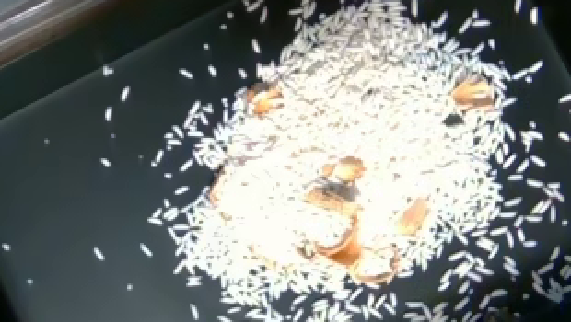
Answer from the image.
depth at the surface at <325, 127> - 251mm
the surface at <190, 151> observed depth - 249mm
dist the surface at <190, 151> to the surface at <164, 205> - 25mm
